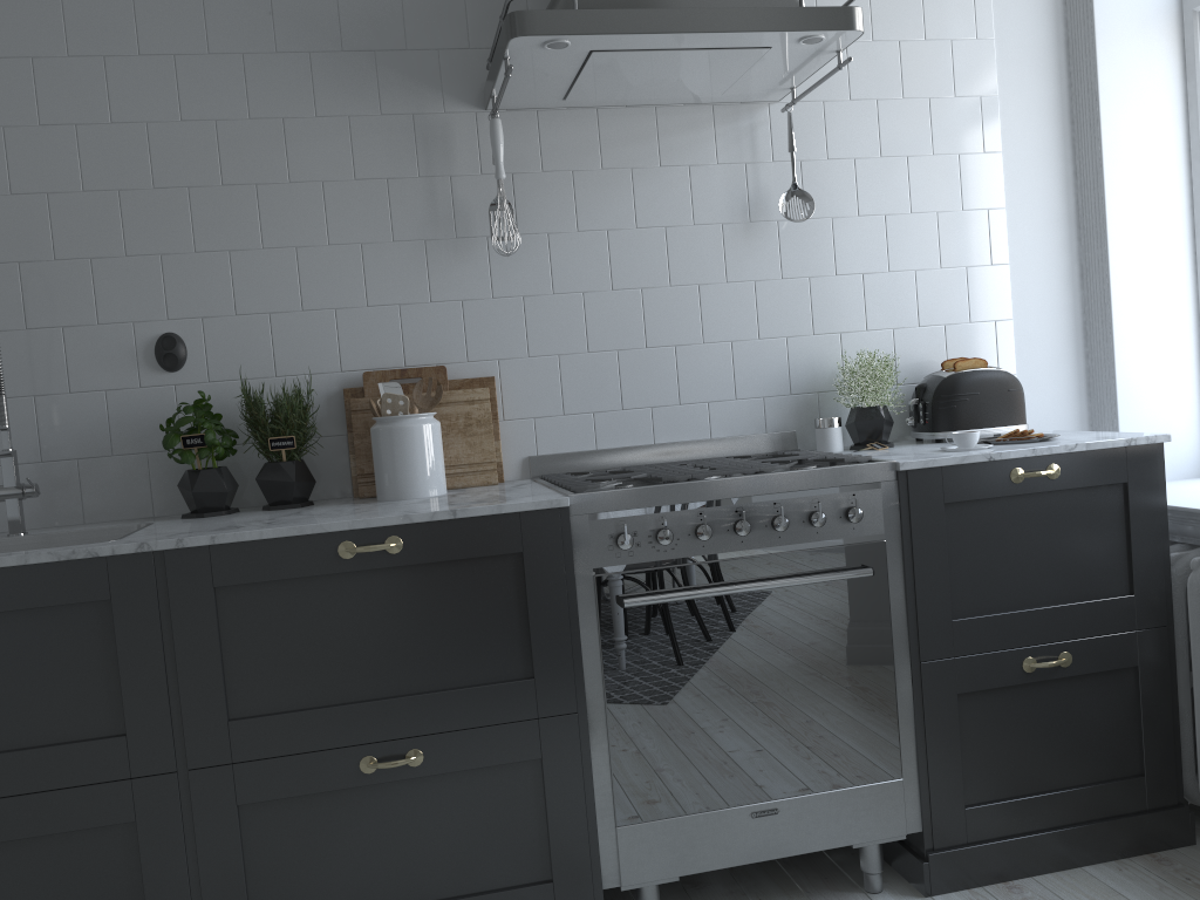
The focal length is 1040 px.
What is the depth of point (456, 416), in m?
2.77
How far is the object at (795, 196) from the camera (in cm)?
288.7
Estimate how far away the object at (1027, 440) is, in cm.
271.4
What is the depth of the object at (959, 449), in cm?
260.1
